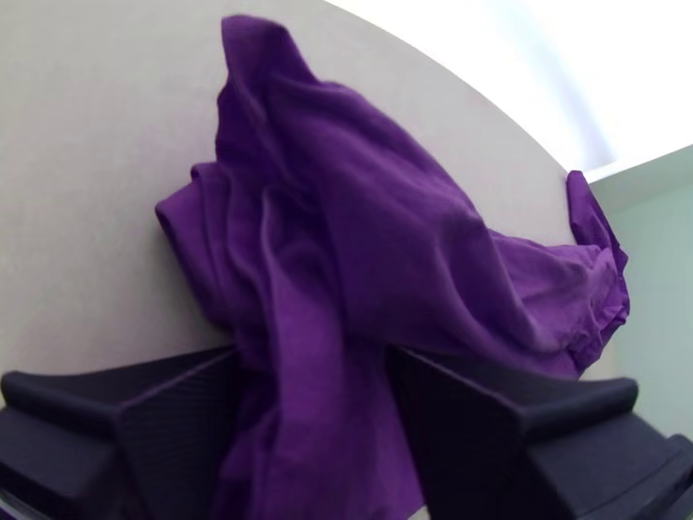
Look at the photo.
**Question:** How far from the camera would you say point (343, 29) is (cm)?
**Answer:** Around 20.3cm

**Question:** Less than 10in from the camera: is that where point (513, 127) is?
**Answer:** No

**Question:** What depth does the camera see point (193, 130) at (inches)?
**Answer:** Around 4.7in

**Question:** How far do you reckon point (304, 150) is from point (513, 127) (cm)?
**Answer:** Around 41.3cm

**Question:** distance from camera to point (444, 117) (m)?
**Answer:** Around 0.254m

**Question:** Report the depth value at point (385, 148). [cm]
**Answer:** Around 9.5cm

